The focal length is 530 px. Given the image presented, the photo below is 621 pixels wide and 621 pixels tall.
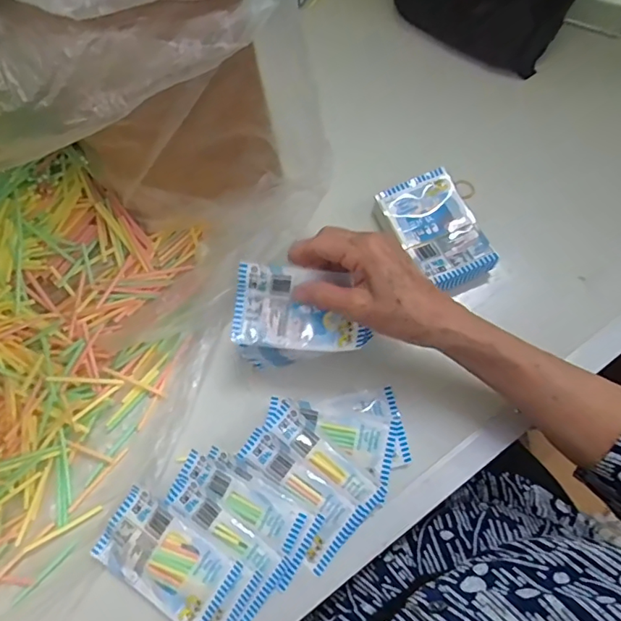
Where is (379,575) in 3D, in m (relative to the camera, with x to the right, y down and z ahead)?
(0.055, 0.212, 0.421)

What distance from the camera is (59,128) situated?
0.280 meters

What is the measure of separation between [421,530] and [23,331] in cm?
38.4

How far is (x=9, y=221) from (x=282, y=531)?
0.348m

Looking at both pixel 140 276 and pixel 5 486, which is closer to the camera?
pixel 5 486

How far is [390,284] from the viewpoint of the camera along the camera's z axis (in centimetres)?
36.2

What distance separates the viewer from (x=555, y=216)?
80.8cm

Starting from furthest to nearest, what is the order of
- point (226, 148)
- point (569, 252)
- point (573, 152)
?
point (569, 252) > point (573, 152) > point (226, 148)

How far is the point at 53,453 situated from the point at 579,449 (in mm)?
410

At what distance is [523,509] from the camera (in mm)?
503

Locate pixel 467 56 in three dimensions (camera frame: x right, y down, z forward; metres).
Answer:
(0.171, -0.276, 0.572)

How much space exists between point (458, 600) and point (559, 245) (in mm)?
678

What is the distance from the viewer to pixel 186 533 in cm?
39.8

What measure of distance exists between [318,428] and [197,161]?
23.3cm

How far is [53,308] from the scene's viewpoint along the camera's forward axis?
0.467m

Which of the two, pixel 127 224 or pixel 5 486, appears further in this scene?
pixel 127 224

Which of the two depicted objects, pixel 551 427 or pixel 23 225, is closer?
pixel 551 427

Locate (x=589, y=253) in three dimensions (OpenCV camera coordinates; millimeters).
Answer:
(414, -84, 779)

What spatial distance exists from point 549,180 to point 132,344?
0.624 m

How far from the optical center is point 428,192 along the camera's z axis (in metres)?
0.480

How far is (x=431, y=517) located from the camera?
0.460 m

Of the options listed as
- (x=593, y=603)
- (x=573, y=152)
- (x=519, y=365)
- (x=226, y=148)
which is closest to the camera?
(x=593, y=603)

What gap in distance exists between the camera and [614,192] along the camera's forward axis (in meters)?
0.626
